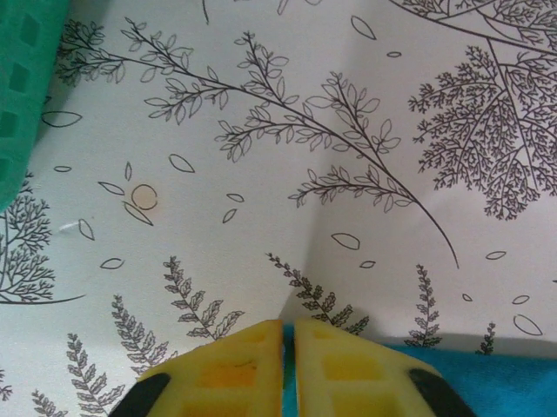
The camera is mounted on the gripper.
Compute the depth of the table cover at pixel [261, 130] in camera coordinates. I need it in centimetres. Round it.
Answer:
~10 cm
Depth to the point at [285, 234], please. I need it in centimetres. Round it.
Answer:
~10 cm
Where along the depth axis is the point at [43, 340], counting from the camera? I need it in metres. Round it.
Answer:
~0.10 m
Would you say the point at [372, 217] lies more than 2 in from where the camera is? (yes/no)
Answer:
Yes
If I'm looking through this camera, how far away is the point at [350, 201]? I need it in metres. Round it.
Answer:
~0.10 m
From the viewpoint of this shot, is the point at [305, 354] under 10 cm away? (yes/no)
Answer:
Yes
